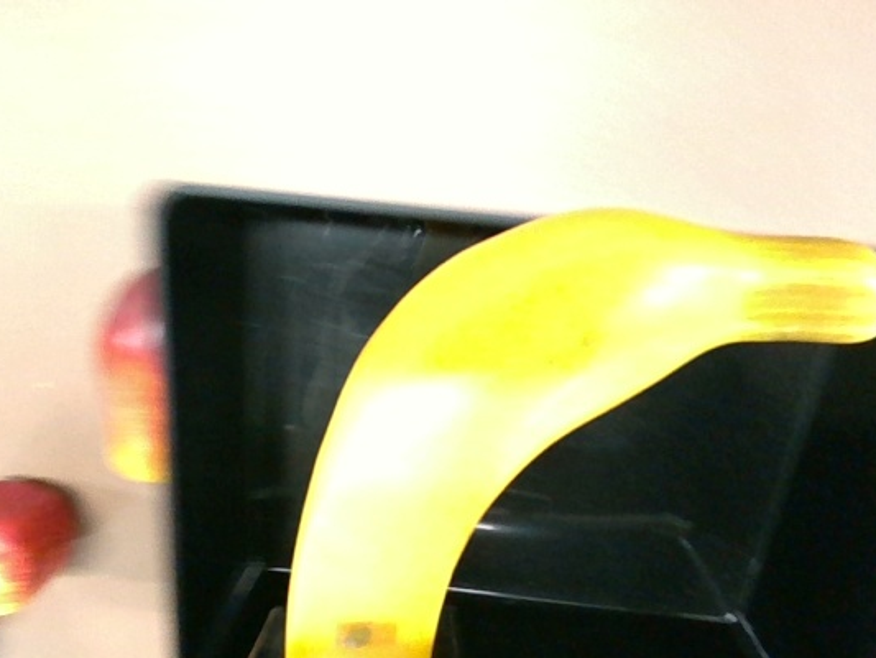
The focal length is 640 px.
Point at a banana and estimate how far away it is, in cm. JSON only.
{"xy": [449, 444], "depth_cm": 11.0}
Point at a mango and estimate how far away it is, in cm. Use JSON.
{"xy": [135, 395], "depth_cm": 30.6}
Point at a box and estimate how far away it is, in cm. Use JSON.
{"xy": [663, 576], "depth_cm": 37.8}
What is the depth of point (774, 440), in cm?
34.4
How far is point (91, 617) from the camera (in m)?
0.42
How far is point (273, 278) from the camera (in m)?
0.33
